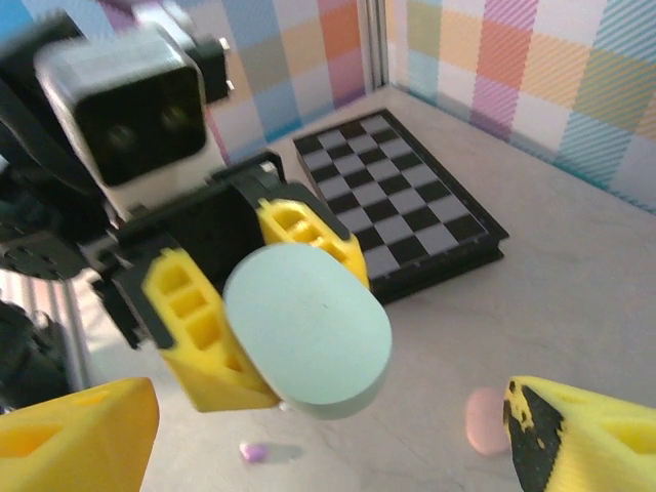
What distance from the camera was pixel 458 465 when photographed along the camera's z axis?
1.222 feet

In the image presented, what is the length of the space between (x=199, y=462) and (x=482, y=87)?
27.22 inches

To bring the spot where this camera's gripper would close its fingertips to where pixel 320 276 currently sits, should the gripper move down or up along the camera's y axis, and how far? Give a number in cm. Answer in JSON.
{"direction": "up", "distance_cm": 2.6}

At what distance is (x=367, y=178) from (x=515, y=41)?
0.976 ft

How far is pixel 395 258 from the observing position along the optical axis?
1.621 ft

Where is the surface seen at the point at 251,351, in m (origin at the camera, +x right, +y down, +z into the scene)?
(-0.020, 0.030, 0.115)

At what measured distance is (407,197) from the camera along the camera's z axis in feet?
1.842

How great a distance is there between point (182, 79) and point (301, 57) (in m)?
0.733

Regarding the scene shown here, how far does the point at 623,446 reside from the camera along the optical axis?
6.1cm

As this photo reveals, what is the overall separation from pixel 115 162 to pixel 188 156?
0.027 meters

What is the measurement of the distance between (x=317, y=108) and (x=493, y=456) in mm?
726

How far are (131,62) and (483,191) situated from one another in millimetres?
570

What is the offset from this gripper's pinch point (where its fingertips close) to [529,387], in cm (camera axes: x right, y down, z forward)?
(4.1, -0.6, -1.1)

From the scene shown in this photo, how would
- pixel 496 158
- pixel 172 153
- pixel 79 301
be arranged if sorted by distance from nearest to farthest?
1. pixel 172 153
2. pixel 79 301
3. pixel 496 158

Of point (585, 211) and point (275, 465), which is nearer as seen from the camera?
point (275, 465)

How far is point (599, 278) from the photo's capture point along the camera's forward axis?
18.70 inches

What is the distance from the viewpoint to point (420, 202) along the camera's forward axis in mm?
551

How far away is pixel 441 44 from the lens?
0.712 metres

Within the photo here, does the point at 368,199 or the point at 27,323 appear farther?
the point at 368,199

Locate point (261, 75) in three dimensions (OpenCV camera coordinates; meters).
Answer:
(-0.116, -0.326, 0.759)

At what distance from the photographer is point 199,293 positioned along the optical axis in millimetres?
138

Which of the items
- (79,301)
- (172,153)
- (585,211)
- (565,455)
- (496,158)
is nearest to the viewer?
(565,455)

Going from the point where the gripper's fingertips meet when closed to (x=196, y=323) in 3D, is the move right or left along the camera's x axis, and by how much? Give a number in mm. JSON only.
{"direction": "left", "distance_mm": 43}

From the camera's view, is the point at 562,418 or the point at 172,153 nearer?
the point at 562,418

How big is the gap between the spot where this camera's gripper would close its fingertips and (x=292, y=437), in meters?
0.361

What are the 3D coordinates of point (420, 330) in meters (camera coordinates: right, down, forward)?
(0.114, 0.097, 0.470)

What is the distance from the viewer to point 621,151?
53.9cm
